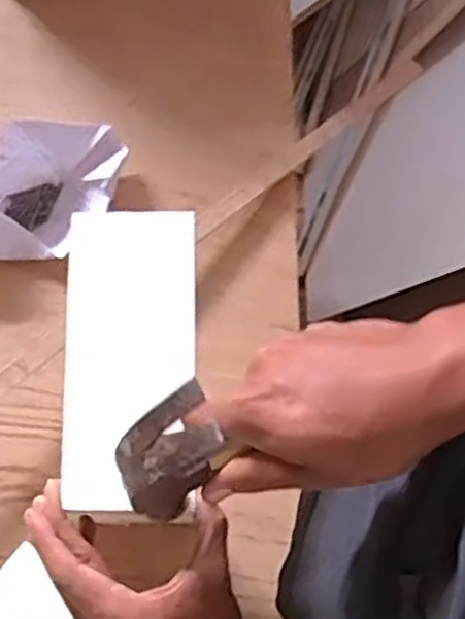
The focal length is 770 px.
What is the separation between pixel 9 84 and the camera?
0.755m

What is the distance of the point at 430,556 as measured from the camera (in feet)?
1.348

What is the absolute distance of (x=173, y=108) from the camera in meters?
0.742

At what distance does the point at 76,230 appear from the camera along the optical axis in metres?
0.532

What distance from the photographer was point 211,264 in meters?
0.707

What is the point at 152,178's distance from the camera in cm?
73.8

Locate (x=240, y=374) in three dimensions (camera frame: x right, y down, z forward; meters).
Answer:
(0.006, 0.057, 0.682)

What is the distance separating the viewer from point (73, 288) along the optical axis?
0.526 meters

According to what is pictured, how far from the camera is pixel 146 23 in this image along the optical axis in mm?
773

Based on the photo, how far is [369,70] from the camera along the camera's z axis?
1526mm

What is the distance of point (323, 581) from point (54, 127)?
44.9cm

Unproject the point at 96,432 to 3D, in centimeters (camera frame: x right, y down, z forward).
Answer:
(-8.9, 8.0, 49.5)

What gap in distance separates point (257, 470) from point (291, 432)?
0.119 ft

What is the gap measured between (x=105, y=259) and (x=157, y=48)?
319mm

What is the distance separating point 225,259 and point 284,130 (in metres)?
0.143

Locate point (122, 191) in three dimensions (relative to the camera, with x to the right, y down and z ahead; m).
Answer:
(-0.106, -0.113, 0.737)

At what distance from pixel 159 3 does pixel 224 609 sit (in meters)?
0.589
